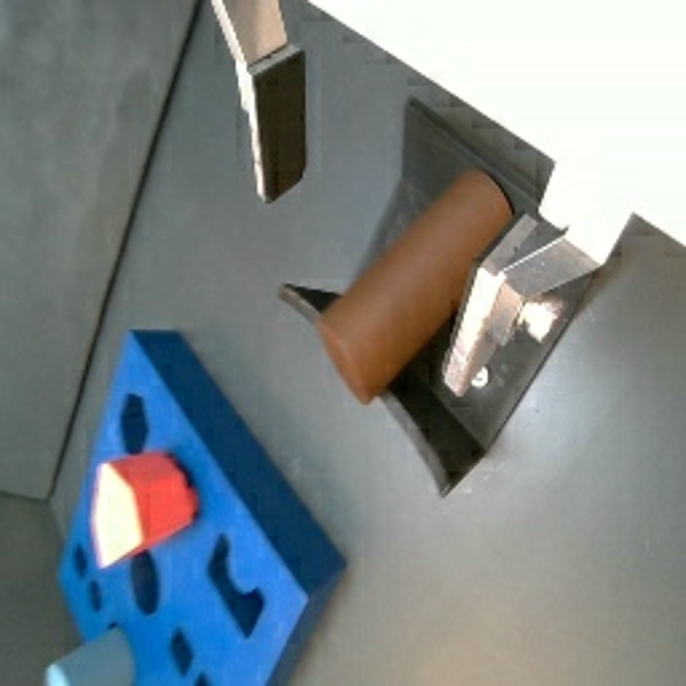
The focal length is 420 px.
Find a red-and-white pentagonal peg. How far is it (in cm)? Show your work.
Location: (140, 502)
Opposite edges: (92, 520), (185, 480)
Size in pixels = √((185 − 92)² + (520 − 480)²) = 101 px
True size ≈ 6.7 cm
Depth = focal length × true size / size in pixels = 420 × 6.7 / 101 = 27.9 cm
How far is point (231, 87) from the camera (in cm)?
36.1
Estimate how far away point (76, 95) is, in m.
0.383
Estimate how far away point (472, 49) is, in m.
0.070
